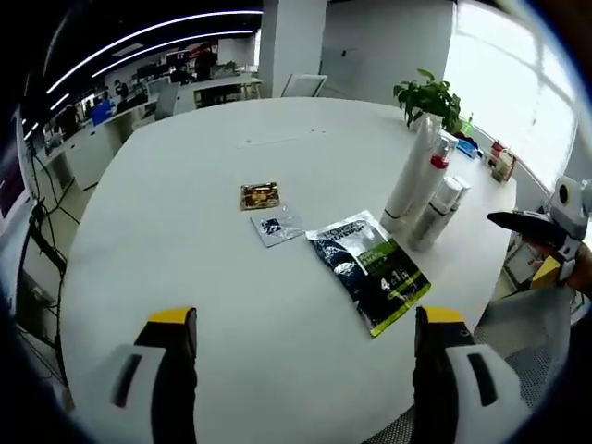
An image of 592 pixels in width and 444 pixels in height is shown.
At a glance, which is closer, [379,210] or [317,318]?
[317,318]

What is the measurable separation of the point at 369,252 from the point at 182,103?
2.225 metres

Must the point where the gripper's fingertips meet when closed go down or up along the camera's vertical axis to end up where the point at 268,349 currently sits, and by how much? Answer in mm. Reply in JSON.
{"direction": "down", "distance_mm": 77}

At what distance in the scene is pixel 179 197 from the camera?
30.5 cm

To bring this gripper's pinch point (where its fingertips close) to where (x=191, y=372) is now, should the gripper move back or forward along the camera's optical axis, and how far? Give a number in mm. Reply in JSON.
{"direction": "back", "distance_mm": 72}

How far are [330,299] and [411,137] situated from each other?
0.784 meters

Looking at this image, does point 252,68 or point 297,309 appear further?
point 252,68

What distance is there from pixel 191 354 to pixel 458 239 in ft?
1.398

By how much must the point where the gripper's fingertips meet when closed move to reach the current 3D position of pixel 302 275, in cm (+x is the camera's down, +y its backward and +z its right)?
(1.3, -10.3, 0.5)

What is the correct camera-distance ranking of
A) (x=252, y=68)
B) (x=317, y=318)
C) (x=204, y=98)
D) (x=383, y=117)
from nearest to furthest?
(x=317, y=318), (x=383, y=117), (x=204, y=98), (x=252, y=68)

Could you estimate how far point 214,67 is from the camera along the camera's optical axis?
2.308 meters

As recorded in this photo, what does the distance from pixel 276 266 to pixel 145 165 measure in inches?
18.21

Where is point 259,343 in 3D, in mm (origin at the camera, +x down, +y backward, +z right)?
(123, -167, -41)

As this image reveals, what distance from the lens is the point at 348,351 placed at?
166 millimetres

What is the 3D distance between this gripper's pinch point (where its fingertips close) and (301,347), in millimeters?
88

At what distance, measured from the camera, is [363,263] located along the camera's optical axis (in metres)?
0.238

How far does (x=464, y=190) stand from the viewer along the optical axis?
19.2 centimetres

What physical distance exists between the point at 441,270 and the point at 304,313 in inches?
8.71

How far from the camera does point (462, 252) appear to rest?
266mm

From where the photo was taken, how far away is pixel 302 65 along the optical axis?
2128mm

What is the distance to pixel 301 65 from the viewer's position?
2121 mm

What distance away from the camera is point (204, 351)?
0.151 meters

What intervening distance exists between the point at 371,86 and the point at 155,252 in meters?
3.151

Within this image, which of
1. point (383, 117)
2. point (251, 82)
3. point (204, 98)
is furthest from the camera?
point (204, 98)

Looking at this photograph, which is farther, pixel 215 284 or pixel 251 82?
pixel 251 82

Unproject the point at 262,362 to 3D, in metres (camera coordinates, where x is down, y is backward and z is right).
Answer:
(0.138, -0.153, -0.037)

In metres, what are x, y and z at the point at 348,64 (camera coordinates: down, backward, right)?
(-2.539, -2.321, 0.781)
